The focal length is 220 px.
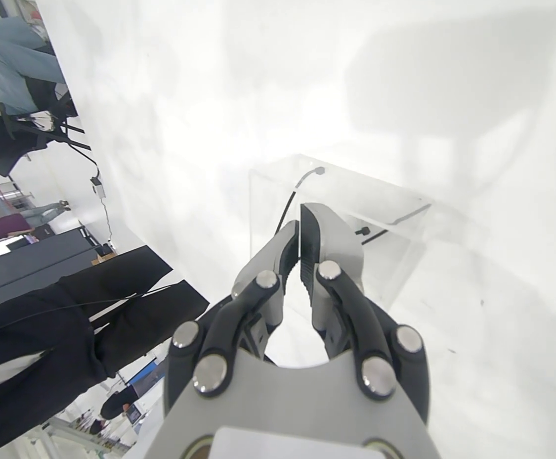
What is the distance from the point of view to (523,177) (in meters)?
0.08

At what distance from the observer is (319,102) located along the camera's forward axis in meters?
0.12

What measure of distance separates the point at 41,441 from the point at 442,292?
5517 mm

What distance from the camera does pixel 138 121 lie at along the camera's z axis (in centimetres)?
25.5

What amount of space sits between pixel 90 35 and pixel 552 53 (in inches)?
14.42

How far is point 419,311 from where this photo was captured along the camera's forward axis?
13.6 cm

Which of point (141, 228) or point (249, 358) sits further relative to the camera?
point (141, 228)

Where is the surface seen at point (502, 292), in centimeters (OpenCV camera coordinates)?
(11.3, 3.1, 10.3)

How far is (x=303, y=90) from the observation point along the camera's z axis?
121 millimetres

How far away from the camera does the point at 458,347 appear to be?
0.13 meters

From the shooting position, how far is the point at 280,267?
0.322 ft

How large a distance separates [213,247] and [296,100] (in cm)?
20.1

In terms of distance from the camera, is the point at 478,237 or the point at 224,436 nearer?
the point at 224,436

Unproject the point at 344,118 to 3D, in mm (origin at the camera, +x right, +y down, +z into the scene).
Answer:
(37, -61, 113)

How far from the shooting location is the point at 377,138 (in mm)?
107

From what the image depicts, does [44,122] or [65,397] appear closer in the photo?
[65,397]

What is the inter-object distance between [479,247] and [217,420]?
126mm

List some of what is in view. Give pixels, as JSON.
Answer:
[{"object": "black zip tie", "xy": [290, 197]}, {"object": "clear box", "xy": [405, 251]}]
